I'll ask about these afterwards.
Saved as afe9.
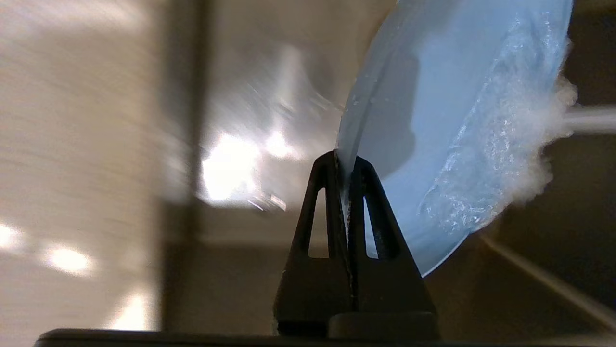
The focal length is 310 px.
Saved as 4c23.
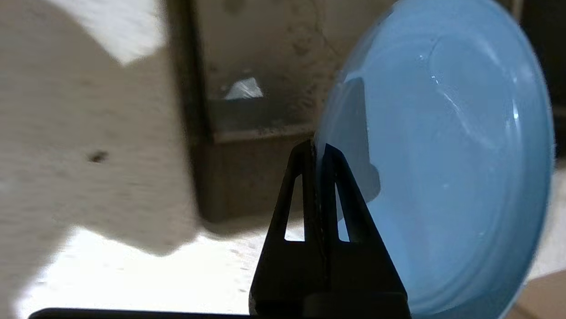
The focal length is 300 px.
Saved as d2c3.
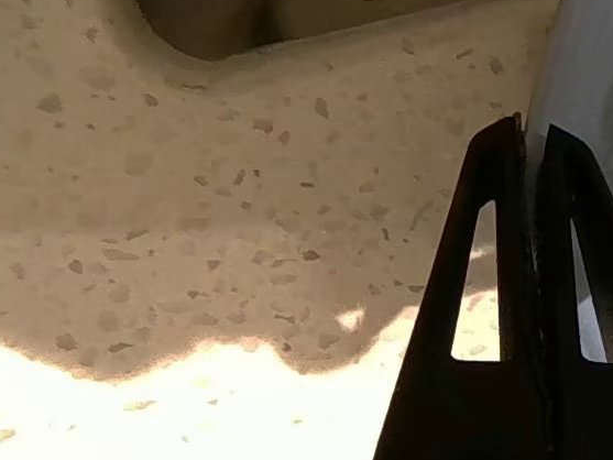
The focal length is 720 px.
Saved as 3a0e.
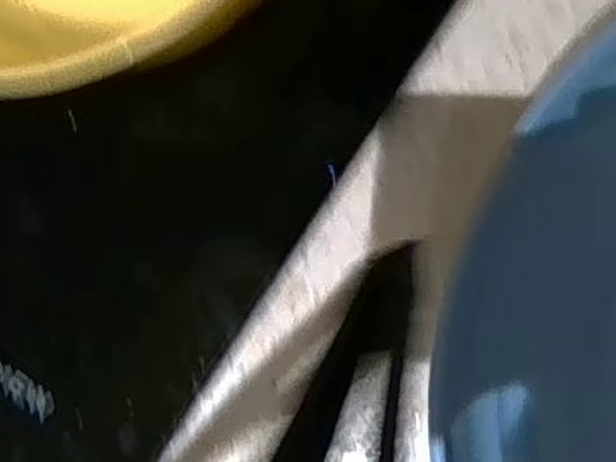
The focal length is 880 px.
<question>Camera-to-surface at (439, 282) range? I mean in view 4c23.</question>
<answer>About 18.5 centimeters</answer>
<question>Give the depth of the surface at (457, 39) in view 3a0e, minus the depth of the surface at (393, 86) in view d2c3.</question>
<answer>6.4 centimeters</answer>
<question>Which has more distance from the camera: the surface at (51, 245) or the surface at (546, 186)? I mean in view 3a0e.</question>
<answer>The surface at (51, 245)</answer>
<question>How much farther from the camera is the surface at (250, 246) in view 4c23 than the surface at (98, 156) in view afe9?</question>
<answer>3.1 centimeters</answer>
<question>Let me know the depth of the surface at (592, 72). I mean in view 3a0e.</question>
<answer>About 18.6 centimeters</answer>
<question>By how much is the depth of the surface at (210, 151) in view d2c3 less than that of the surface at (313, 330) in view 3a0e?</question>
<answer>6.7 centimeters</answer>
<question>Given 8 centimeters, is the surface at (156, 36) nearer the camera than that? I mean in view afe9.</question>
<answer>No</answer>
